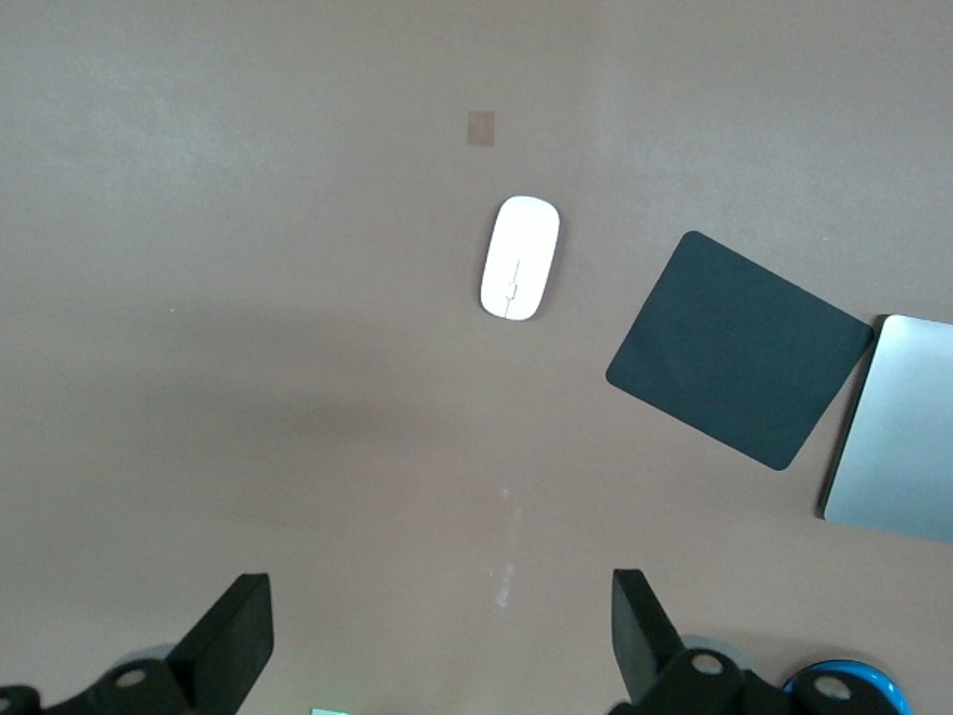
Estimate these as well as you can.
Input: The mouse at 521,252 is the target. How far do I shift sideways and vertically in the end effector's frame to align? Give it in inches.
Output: right: 1.8 inches; up: 5.2 inches
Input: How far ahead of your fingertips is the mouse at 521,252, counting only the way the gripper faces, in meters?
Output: 0.373 meters
